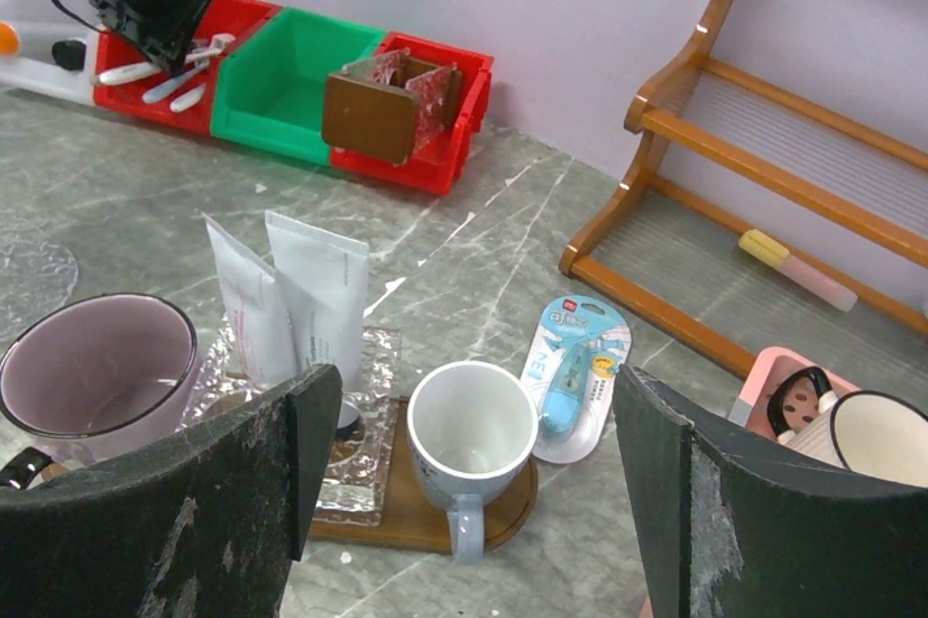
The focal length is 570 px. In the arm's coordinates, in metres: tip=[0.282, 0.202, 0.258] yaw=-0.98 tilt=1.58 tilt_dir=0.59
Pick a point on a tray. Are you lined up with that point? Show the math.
Tray: at (411, 528)
Where the gripper would land if it went straight down: (424, 612)
Error right in the picture ≈ -0.013 m
Error up in the picture ≈ 0.040 m
Picture right, in the arm's axes = (cos(yaw), sin(yaw)) = (cos(-0.98), sin(-0.98)) = (0.557, -0.830)
Picture up, in the arm's axes = (-sin(yaw), cos(yaw)) = (0.830, 0.557)
Move = error right · picture right + error up · picture up = -0.013 · (0.557, -0.830) + 0.040 · (0.830, 0.557) = (0.026, 0.033) m
New position = tip + move = (0.282, 0.202) + (0.026, 0.033) = (0.308, 0.235) m
Length of the move = √(0.026² + 0.033²) = 0.042 m
Lined up (within 0.02 m)? 0.042 ≥ 0.02, so no
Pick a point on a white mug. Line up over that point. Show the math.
White mug: at (473, 411)
Where the gripper would land if it went straight down: (424, 612)
Error right in the picture ≈ 0.017 m
Error up in the picture ≈ 0.093 m
Picture right, in the arm's axes = (cos(yaw), sin(yaw)) = (cos(-0.98), sin(-0.98)) = (0.557, -0.830)
Picture up, in the arm's axes = (-sin(yaw), cos(yaw)) = (0.830, 0.557)
Move = error right · picture right + error up · picture up = 0.017 · (0.557, -0.830) + 0.093 · (0.830, 0.557) = (0.087, 0.038) m
New position = tip + move = (0.282, 0.202) + (0.087, 0.038) = (0.369, 0.240) m
Length of the move = √(0.087² + 0.038²) = 0.095 m
Already lined up (within 0.02 m)? 0.095 ≥ 0.02, so no
